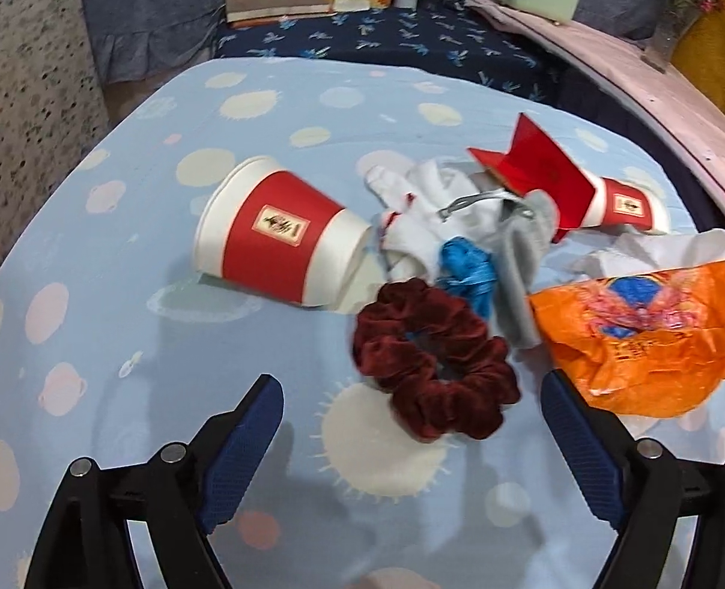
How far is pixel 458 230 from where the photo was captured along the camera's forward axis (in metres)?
0.203

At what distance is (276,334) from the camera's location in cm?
19.5

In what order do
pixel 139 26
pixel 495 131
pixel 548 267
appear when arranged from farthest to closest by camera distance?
pixel 139 26 → pixel 495 131 → pixel 548 267

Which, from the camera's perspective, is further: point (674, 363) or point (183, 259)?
point (183, 259)

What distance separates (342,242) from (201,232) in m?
0.079

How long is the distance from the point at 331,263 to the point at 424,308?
51mm

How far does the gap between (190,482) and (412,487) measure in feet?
0.379

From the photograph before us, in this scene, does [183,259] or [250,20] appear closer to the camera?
[183,259]

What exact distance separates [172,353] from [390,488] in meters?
0.133

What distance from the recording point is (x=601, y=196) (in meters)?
0.221

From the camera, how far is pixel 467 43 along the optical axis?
599 millimetres

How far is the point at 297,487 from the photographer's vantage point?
0.501 ft

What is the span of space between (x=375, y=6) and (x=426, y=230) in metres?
0.794

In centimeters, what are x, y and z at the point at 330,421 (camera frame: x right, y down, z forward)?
(-1.6, 6.1, 17.2)

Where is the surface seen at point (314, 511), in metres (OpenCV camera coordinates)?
(-0.025, 0.099, 0.147)

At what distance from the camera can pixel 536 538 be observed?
0.456ft

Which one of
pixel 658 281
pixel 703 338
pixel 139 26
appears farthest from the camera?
pixel 139 26

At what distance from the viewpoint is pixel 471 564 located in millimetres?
134

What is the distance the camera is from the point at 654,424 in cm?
17.0

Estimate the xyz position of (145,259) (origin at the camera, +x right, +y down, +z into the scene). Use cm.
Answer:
(-14.6, -2.1, 21.6)

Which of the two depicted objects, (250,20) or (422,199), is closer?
(422,199)

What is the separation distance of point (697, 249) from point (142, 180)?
0.441 metres

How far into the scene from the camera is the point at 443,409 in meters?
0.160
